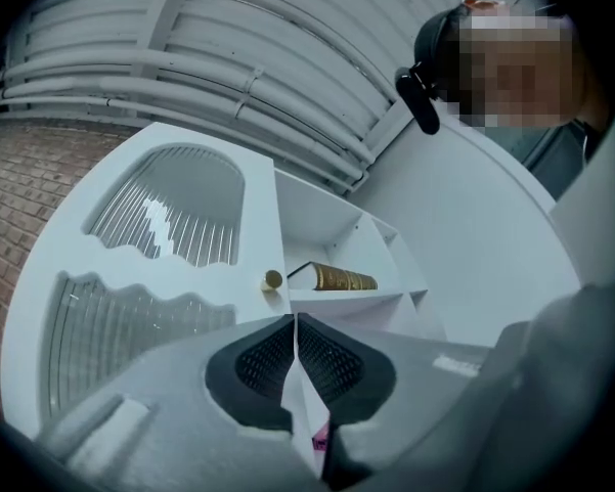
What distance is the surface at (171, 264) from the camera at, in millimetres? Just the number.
117
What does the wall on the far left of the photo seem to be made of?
It seems to be made of reddish-brown bricks.
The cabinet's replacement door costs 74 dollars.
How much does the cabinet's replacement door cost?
The replacement door costs 74 dollars.
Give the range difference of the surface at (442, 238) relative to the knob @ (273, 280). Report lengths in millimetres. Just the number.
656
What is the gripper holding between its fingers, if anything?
It doesn't appear to be holding anything.
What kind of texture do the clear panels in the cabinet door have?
The panels have a ribbed texture of parallel lines.
